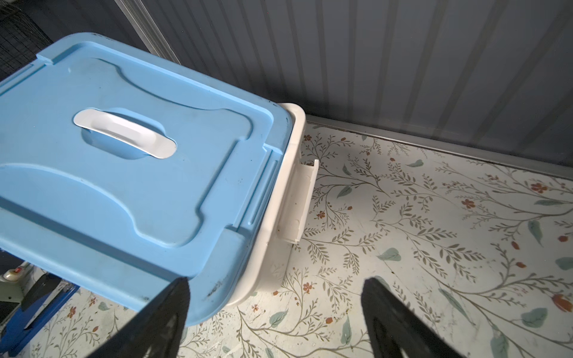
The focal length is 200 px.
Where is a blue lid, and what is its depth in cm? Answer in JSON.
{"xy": [122, 219], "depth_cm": 17.2}
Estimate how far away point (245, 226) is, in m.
0.183
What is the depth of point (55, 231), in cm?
16.1
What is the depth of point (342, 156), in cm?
41.6
